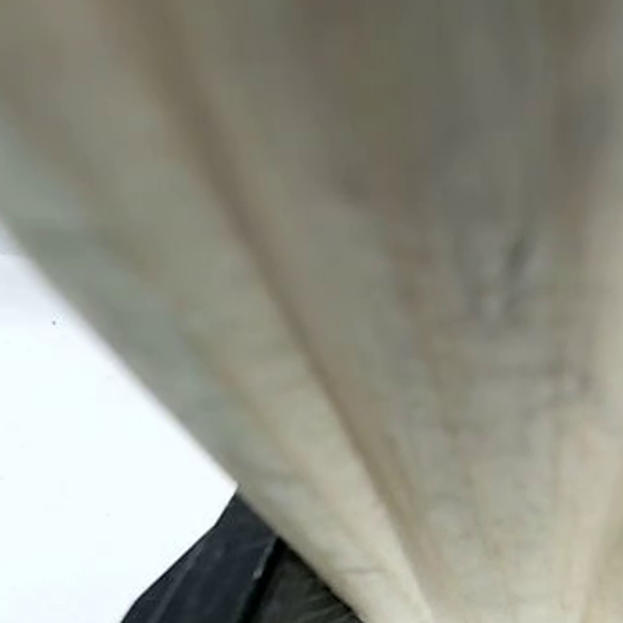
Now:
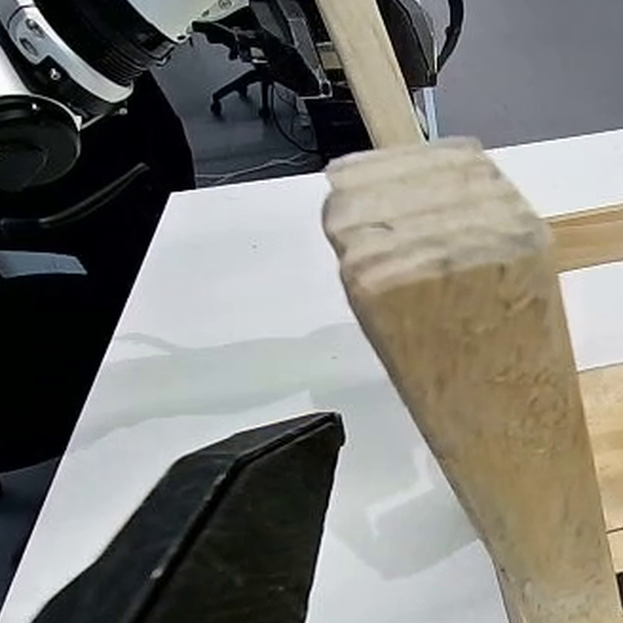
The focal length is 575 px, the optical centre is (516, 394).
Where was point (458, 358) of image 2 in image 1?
moved
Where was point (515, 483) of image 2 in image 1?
moved
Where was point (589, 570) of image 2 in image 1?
moved
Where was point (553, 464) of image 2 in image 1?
moved
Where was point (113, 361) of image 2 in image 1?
out of view
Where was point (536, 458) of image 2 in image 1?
moved
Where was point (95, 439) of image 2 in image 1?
out of view
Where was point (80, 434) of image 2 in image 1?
out of view
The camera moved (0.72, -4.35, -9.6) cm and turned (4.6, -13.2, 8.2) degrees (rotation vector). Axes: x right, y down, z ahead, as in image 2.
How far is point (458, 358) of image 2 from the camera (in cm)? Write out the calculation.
In image 1: it moved, so can't triangulate
Depth ≈ 6.8 cm
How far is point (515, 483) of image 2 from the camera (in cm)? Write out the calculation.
In image 1: it moved, so can't triangulate
Depth ≈ 8.3 cm
